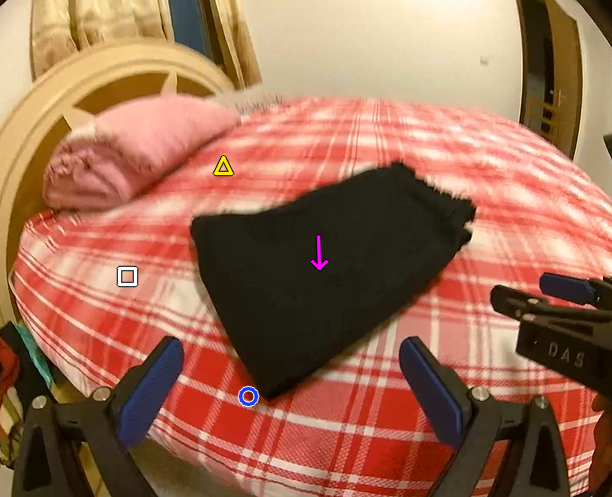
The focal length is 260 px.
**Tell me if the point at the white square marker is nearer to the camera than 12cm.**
No

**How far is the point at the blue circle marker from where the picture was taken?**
About 18.6cm

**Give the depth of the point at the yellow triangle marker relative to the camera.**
About 54.6cm

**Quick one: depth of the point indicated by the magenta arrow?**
About 23.7cm

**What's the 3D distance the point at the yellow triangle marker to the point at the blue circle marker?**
About 49.5cm

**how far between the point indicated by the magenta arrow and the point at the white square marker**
About 26.1cm

